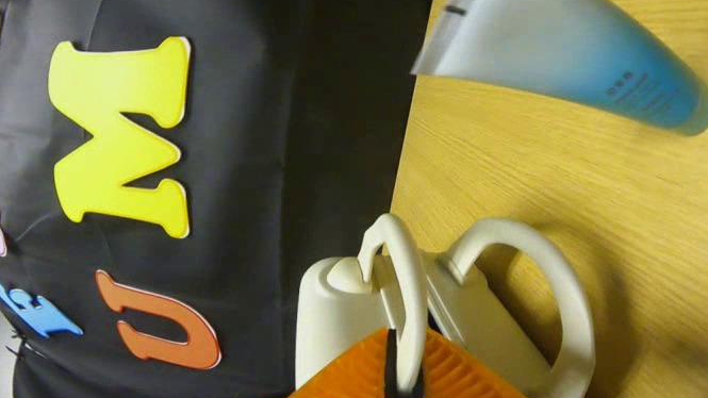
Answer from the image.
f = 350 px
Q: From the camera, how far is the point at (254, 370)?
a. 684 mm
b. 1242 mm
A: a
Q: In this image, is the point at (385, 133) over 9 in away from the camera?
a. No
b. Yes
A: b
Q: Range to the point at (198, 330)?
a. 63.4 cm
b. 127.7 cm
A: a
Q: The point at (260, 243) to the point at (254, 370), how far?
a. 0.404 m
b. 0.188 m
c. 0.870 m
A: a
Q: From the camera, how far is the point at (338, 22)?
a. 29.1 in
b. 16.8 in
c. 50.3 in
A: b
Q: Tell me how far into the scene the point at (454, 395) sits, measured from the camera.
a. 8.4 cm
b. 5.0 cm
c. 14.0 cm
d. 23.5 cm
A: a
